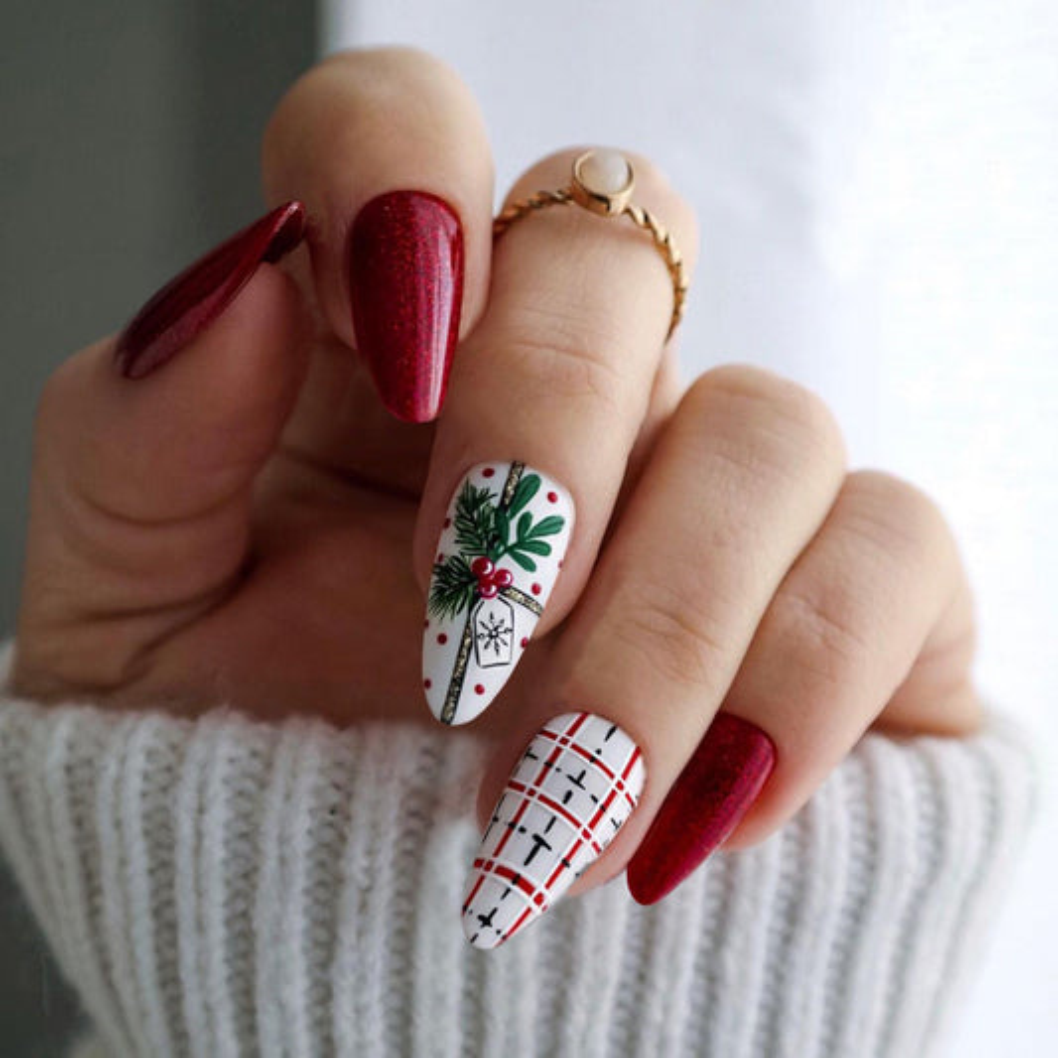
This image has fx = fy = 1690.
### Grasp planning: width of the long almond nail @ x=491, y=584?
approximately 0.010 meters

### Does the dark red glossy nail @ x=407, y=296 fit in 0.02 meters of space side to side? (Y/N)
Y

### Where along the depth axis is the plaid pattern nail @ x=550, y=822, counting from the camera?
approximately 0.138 meters

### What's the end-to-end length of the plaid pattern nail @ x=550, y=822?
approximately 0.021 meters

